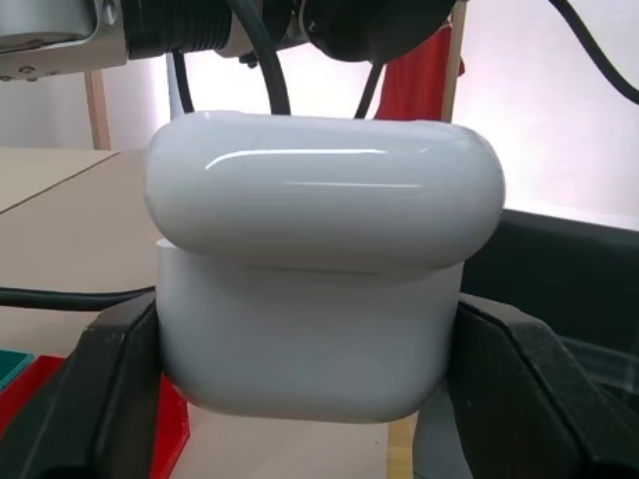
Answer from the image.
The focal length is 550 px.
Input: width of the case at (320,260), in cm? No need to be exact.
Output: About 5 cm
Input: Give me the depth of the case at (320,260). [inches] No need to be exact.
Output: About 3 in
